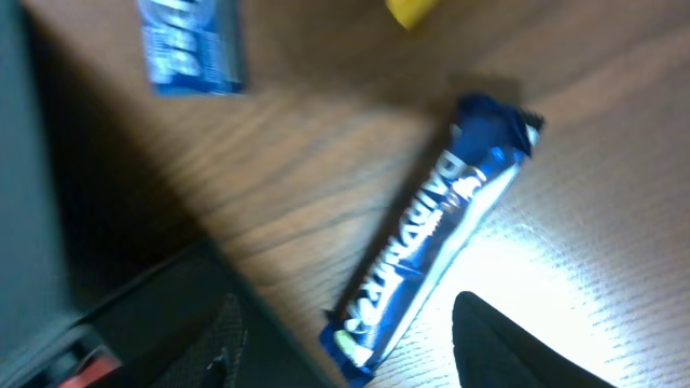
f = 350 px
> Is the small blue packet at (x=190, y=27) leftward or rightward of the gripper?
Left.
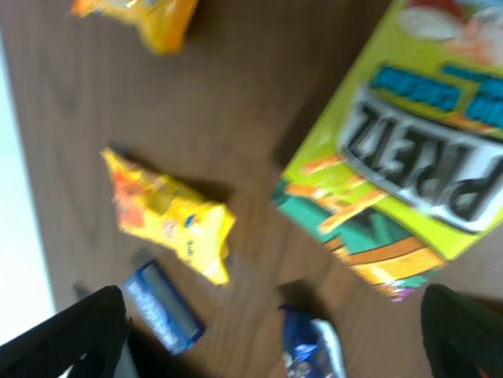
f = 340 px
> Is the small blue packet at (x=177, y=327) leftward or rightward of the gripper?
Left.
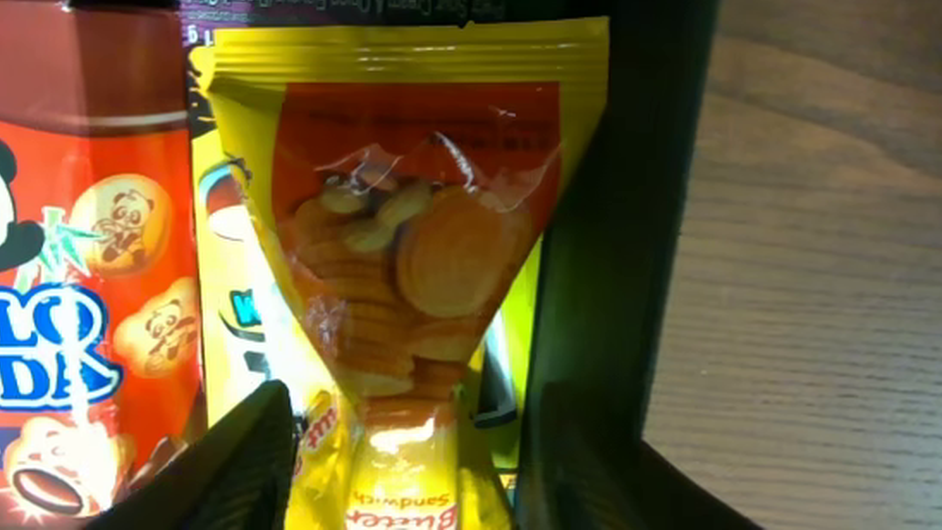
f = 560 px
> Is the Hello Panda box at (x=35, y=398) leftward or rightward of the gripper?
Left.
